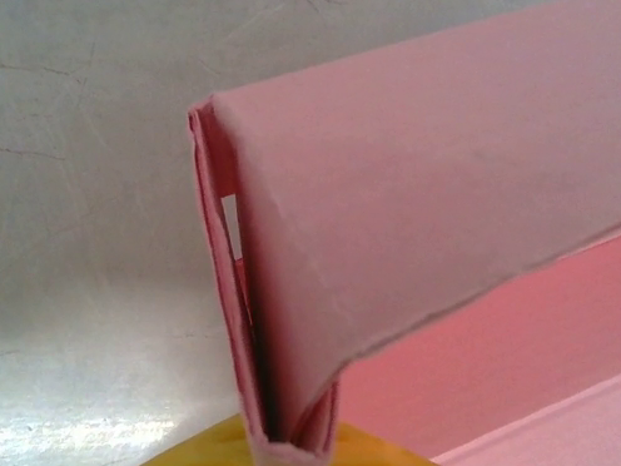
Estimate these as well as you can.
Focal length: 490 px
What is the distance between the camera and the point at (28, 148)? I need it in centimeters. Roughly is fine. 9 centimetres.
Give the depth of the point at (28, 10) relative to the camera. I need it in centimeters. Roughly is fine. 9 centimetres.
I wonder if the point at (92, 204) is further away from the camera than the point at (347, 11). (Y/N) N.
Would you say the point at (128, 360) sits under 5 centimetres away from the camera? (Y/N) N.
